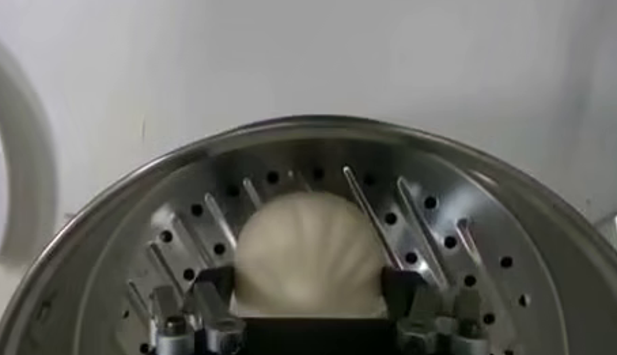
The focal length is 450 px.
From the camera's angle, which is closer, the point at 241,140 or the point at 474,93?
the point at 241,140

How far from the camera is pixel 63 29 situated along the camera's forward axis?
0.366m

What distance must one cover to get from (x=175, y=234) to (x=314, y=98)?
185 millimetres

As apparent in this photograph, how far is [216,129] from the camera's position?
384 millimetres

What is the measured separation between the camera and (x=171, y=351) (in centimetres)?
14.2

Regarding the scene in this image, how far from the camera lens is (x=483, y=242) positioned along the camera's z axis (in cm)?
25.2

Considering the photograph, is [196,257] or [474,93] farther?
[474,93]

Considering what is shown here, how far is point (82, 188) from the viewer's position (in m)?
0.387

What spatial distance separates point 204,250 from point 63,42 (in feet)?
0.813

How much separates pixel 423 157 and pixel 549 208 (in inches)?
2.88

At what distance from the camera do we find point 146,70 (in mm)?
374

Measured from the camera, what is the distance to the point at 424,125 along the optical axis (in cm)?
38.6

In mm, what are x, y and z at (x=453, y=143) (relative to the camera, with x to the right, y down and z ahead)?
(54, -13, 171)

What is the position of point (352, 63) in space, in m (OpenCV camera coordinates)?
(0.037, -0.097, 0.379)

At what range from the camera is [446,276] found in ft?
0.841

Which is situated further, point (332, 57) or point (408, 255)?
point (332, 57)

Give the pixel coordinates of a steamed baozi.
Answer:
(307, 252)

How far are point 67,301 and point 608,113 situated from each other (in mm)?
432
